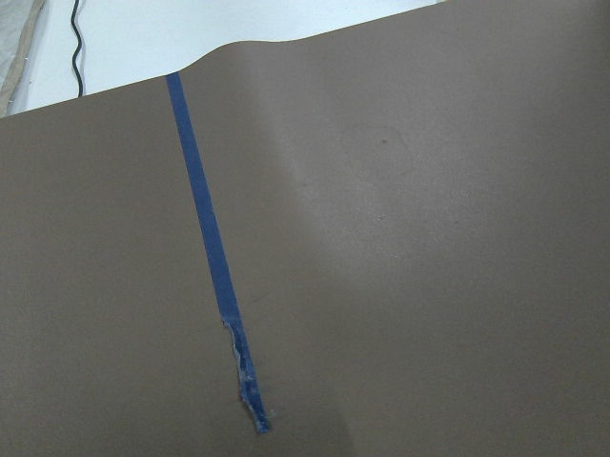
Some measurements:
Say the depth of the spot at (265,408).
[A] 21.1 cm
[B] 97.6 cm
[C] 58.6 cm
[D] 35.1 cm
=> [A]
the depth at the spot at (231,196)?
[A] 27.2 cm
[B] 53.8 cm
[C] 209.9 cm
[D] 106.3 cm
=> [A]
Please compute the straight-line distance between the spot at (437,171) and the spot at (591,207).
[A] 8.8 cm
[B] 16.3 cm
=> [A]
Which of the two, the spot at (591,207) or the spot at (584,413), is further from the camera?
[A] the spot at (584,413)
[B] the spot at (591,207)
=> [B]
